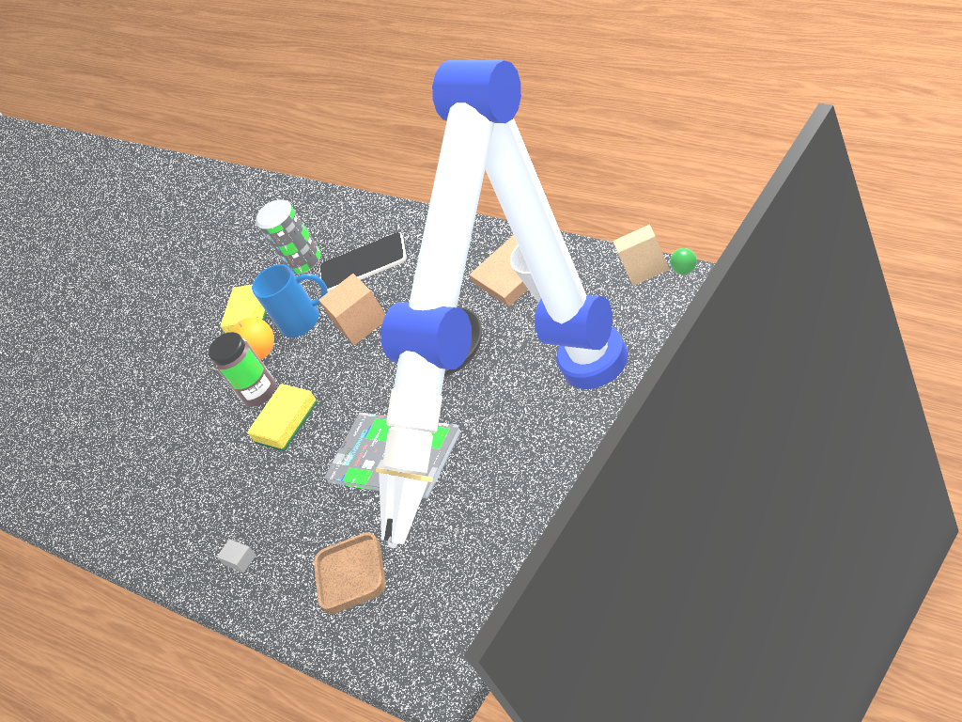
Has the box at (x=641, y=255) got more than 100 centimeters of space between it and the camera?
Yes
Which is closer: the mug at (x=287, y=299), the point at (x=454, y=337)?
point at (x=454, y=337)
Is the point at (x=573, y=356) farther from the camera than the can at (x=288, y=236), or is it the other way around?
can at (x=288, y=236)
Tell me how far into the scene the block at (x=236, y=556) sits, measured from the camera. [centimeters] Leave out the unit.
235
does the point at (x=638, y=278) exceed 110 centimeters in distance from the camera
Yes
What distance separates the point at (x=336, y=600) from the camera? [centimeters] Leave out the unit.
225
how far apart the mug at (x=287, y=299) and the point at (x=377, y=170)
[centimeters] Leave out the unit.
133
